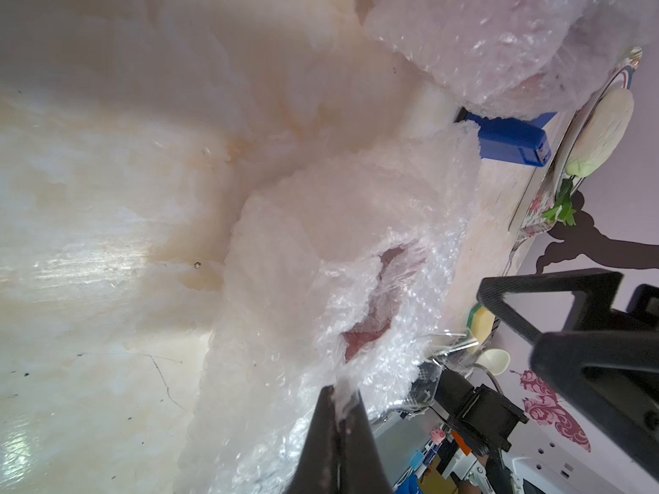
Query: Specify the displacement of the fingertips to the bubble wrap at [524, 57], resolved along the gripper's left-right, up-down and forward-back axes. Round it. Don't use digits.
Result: seven centimetres right; ten centimetres up; six centimetres forward
